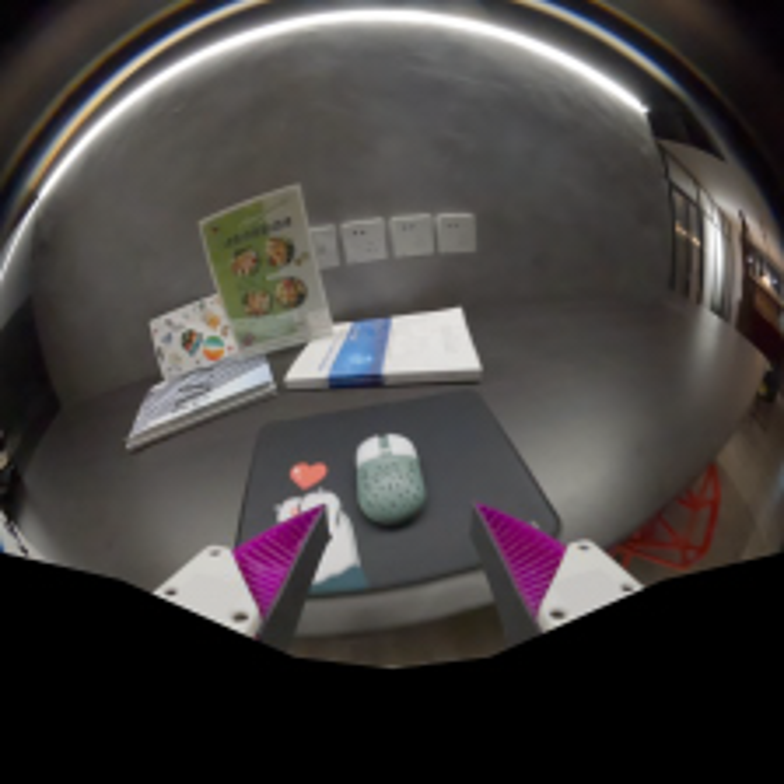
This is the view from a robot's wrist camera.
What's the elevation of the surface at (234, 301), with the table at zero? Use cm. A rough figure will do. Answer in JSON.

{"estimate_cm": 13}

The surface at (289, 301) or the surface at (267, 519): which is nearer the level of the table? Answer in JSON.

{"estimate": "surface at (267, 519)"}

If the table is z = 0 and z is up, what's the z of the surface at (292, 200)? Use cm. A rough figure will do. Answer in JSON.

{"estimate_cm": 30}

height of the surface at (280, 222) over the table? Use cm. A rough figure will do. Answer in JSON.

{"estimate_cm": 26}

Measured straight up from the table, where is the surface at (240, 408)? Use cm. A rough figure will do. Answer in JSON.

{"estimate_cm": 0}

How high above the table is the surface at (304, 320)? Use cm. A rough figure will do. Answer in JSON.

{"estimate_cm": 6}

